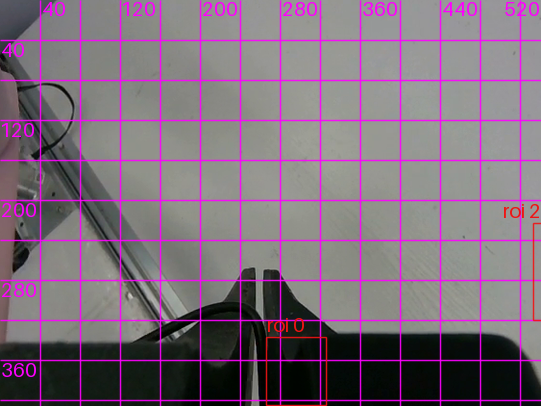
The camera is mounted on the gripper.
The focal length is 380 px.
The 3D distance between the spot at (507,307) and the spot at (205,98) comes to 40.1 cm.
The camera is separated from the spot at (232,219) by 43.1 cm.
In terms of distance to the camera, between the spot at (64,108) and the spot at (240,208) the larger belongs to the spot at (64,108).
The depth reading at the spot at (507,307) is 34.0 cm.
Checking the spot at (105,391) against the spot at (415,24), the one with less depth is the spot at (105,391).
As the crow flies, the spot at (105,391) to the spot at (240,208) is 40.2 cm.
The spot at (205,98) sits 48.4 cm from the camera.
